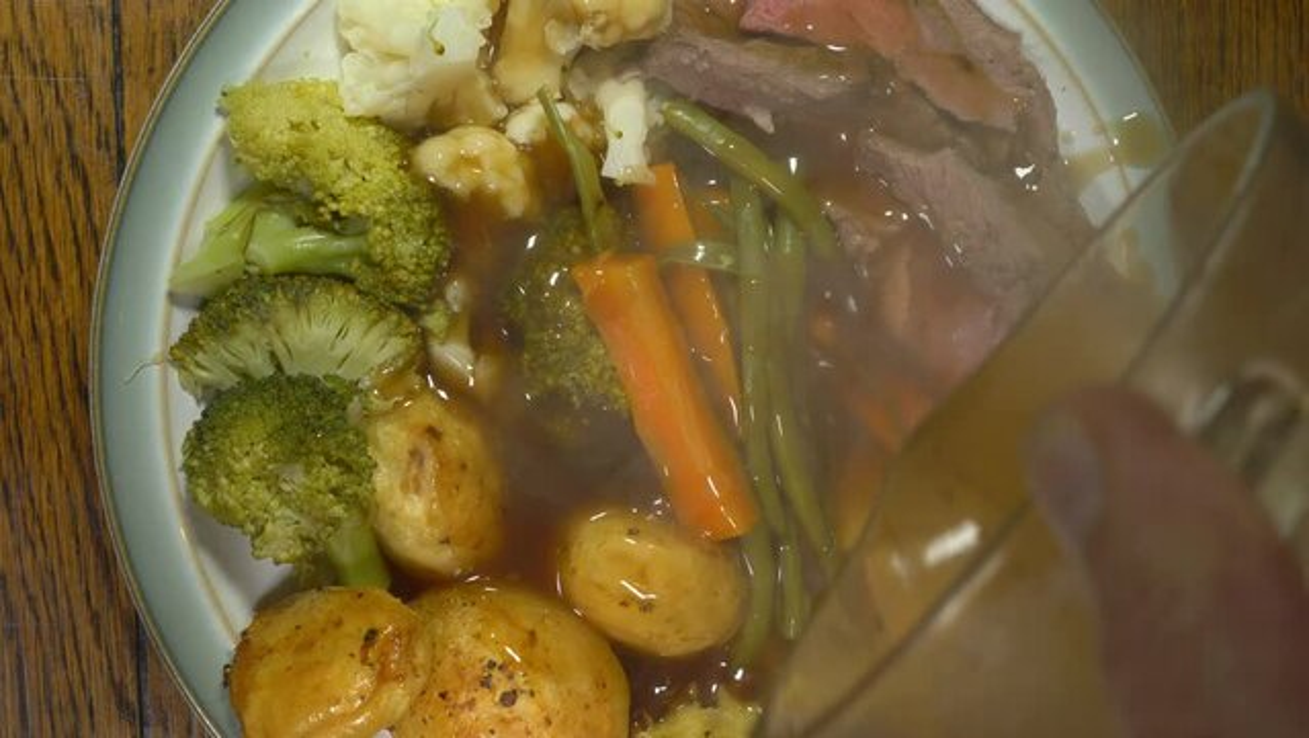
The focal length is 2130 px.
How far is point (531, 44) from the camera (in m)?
0.493
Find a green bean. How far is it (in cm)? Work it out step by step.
Position in the image: (761, 394)
Edge pixels: (740, 181), (789, 636)
Size in pixels = sqrt((789 - 740)**2 + (636 - 181)**2) = 458 px
Real size ~ 10.8 cm
Depth = focal length * real size / size in pixels = 2130 * 10.8 / 458 = 50.2 cm
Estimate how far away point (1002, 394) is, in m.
0.368
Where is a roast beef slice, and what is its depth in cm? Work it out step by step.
Position in the image: (750, 72)
Edge pixels: (644, 60), (867, 85)
Size in pixels = sqrt((867 - 644)**2 + (85 - 60)**2) = 224 px
Real size ~ 5.3 cm
Depth = focal length * real size / size in pixels = 2130 * 5.3 / 224 = 50.4 cm
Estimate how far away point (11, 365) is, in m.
0.512
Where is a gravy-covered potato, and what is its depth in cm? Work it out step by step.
Position in the image: (652, 583)
Edge pixels: (562, 548), (740, 618)
Size in pixels = sqrt((740 - 562)**2 + (618 - 548)**2) = 191 px
Real size ~ 4.5 cm
Depth = focal length * real size / size in pixels = 2130 * 4.5 / 191 = 50.2 cm
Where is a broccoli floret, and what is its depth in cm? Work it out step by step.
Position in the image: (334, 195)
Edge pixels: (220, 107), (441, 271)
Size in pixels = sqrt((441 - 220)**2 + (271 - 107)**2) = 275 px
Real size ~ 6.2 cm
Depth = focal length * real size / size in pixels = 2130 * 6.2 / 275 = 48.0 cm
